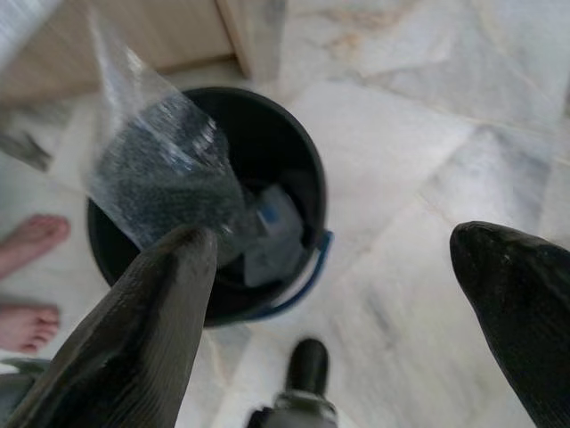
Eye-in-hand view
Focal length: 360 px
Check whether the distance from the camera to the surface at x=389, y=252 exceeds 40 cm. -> Yes.
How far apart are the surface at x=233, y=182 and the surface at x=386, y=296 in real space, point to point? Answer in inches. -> 13.1 in.
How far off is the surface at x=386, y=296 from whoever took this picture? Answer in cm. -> 63.1 cm.
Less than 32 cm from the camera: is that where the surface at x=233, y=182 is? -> No.
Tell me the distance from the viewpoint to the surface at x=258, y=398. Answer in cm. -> 62.2 cm.
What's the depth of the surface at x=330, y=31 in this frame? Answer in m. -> 0.751 m.
